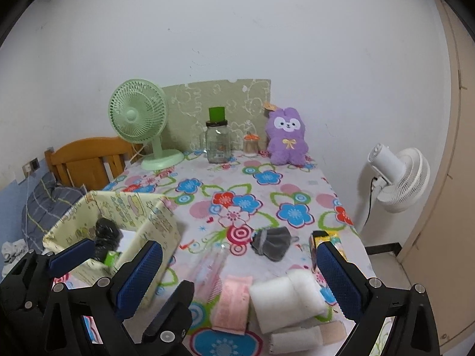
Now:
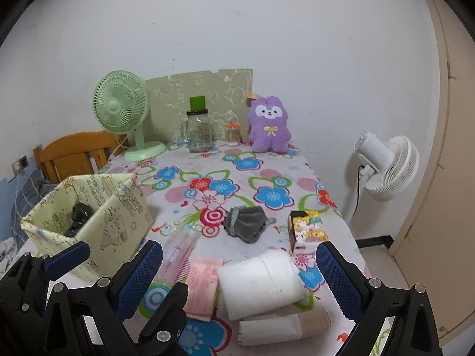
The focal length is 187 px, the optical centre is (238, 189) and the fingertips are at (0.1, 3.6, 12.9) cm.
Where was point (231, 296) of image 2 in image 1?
[262, 311]
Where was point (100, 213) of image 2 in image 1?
[136, 239]
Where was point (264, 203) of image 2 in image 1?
[287, 220]
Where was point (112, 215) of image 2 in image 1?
[146, 239]
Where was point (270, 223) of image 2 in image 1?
[293, 241]
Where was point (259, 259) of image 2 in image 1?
[287, 278]
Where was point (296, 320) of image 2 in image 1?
[318, 331]
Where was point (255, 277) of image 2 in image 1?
[282, 294]
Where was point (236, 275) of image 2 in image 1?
[265, 292]
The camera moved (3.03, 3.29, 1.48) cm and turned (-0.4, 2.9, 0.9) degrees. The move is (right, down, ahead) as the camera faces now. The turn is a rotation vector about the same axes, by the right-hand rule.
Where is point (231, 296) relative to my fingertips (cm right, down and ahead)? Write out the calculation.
In image 1: (262, 311)
Lens distortion: too large to triangulate
Depth by eye ≈ 17.7 cm
Right of the camera ≈ -0.8 cm
Down from the camera ≈ 11.5 cm
Offset = (right, down, depth) − fingertips = (-0.8, 11.5, 17.7) − (0.1, 3.6, 12.9) = (-0.9, 7.9, 4.8) cm
Between the fingers? no
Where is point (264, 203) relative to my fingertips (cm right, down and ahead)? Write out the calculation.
In image 1: (287, 220)
Lens distortion: too large to triangulate
Depth by eye ≈ 35.0 cm
Right of the camera ≈ 5.0 cm
Down from the camera ≈ 2.5 cm
Offset = (right, down, depth) − fingertips = (5.0, 2.5, 35.0) − (0.1, 3.6, 12.9) = (4.9, -1.1, 22.1) cm
Between the fingers? no
